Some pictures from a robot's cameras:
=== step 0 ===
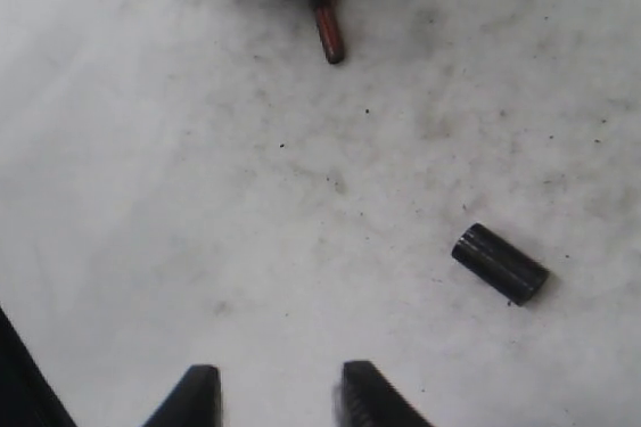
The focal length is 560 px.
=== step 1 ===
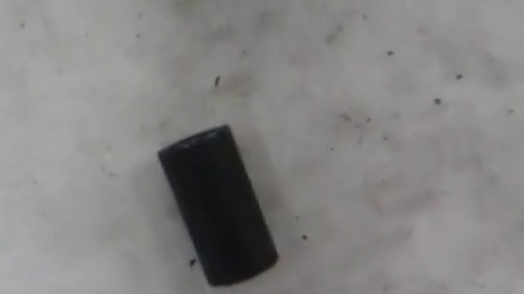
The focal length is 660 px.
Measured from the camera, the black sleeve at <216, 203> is 146 mm away.
